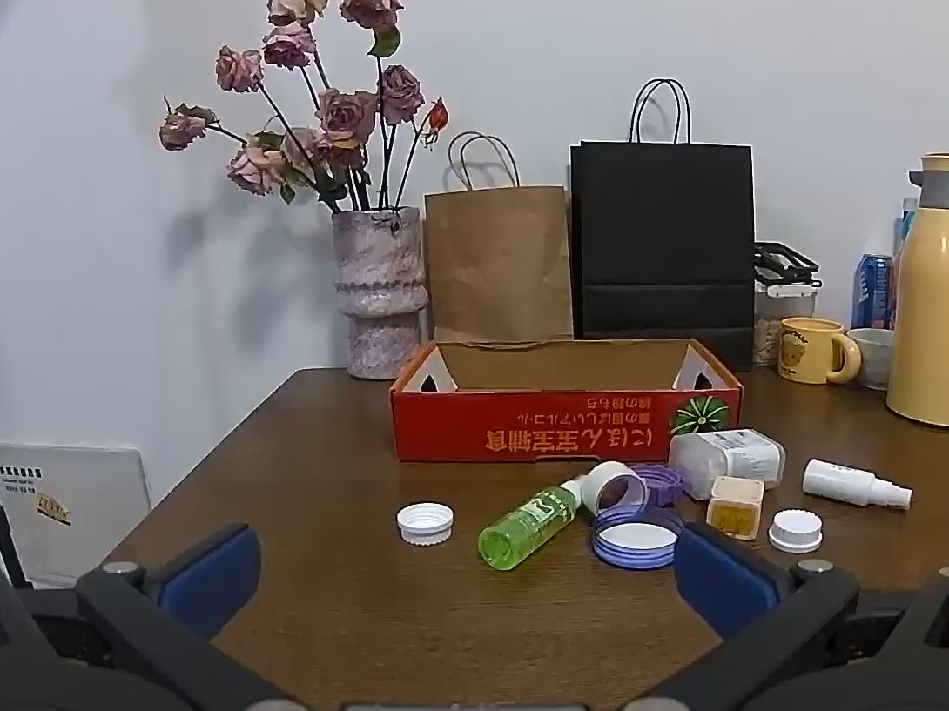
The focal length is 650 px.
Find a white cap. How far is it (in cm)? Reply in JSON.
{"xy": [427, 524], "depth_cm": 46.2}
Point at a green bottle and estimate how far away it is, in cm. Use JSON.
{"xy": [528, 524], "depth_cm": 42.9}
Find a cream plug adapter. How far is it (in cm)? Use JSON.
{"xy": [733, 506], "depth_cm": 43.2}
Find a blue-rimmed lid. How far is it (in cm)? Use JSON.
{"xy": [638, 542], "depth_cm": 42.2}
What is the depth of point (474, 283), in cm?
93.8
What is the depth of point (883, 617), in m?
0.08
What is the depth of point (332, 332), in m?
1.03
